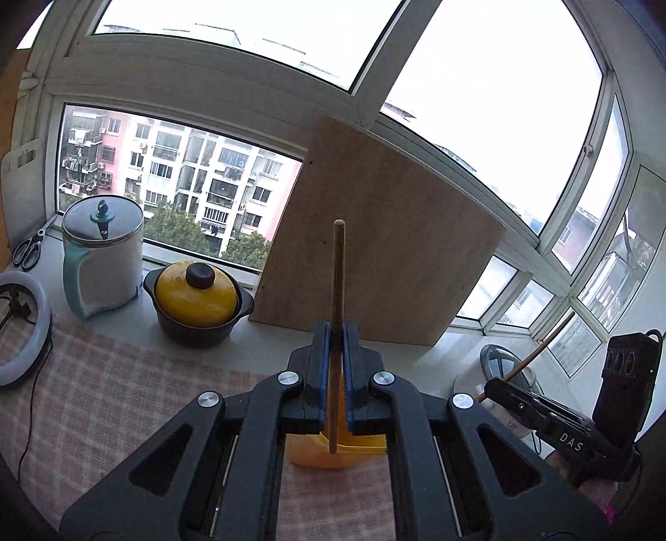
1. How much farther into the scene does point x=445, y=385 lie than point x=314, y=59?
0.241 metres.
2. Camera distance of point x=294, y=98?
0.353 metres.
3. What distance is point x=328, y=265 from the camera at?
0.489 metres.
